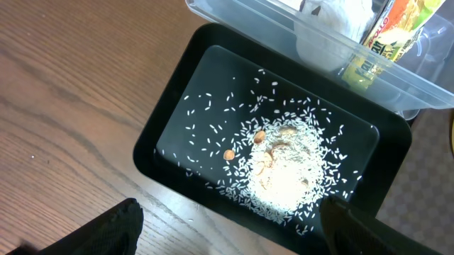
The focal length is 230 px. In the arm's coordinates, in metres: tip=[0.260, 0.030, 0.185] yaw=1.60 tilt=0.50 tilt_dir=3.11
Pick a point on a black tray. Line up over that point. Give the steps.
Black tray: pixel (374, 141)
Going straight down, the gripper lands at: (222, 161)
Offset right in the picture ~ 0.193 m
Offset up in the picture ~ 0.027 m
Picture right, in the arm's axes = (cos(yaw), sin(yaw)) = (cos(1.60), sin(1.60)) = (-0.029, 1.000)
Picture up, in the arm's axes = (-sin(yaw), cos(yaw)) = (-1.000, -0.029)
Move = offset right * picture right + offset up * picture up = 0.193 * (-0.029, 1.000) + 0.027 * (-1.000, -0.029) = (-0.033, 0.192) m
Target = tip + move = (0.260, 0.030) + (-0.033, 0.192) = (0.227, 0.222) m
Length of the move = sqrt((-0.033)**2 + 0.192**2) = 0.195 m
Lined up before the move (within 0.02 m)? 0.195 >= 0.02, so no
